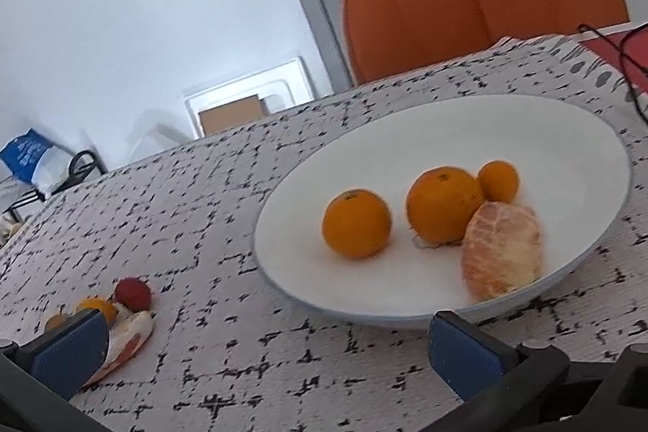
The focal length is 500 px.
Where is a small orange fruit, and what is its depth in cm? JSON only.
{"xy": [357, 224], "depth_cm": 25.8}
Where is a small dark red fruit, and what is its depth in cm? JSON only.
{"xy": [134, 294], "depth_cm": 30.9}
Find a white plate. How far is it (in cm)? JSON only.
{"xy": [572, 164], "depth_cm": 23.5}
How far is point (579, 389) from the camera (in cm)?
7.2
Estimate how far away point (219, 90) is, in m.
1.80
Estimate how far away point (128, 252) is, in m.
0.39
